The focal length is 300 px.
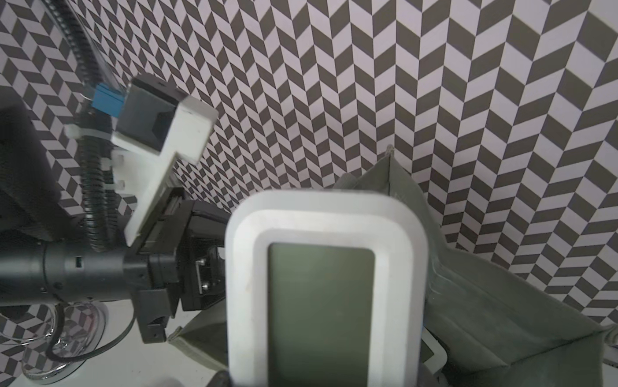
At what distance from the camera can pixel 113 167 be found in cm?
16.3

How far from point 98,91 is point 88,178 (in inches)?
1.77

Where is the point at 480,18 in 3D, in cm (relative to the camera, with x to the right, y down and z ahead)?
(14.4, -13.8, 27.2)

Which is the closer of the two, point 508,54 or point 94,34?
point 508,54

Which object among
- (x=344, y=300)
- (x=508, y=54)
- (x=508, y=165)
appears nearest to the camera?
(x=344, y=300)

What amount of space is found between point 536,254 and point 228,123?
0.470 metres

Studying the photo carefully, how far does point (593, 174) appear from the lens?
0.979 ft

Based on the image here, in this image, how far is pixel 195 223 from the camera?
20.2 centimetres

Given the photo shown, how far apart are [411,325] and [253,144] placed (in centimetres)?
46.8

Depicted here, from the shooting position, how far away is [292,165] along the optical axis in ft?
1.621

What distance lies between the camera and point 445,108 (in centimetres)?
32.9

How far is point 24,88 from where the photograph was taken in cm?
51.4

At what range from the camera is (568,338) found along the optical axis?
21.7 cm

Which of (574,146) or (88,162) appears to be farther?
(574,146)

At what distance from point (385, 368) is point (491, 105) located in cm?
30.6

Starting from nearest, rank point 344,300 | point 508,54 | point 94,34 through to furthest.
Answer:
point 344,300
point 508,54
point 94,34

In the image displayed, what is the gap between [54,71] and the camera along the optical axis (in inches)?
21.77

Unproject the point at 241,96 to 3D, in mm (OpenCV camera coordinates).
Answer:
(-107, -138, 460)

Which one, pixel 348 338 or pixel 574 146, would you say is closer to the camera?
pixel 348 338

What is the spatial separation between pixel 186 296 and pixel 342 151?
0.291 metres

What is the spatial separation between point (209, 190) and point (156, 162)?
1.754 feet

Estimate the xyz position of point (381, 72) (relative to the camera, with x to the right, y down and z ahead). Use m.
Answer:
(0.078, -0.122, 0.338)

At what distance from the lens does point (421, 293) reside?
0.074 meters
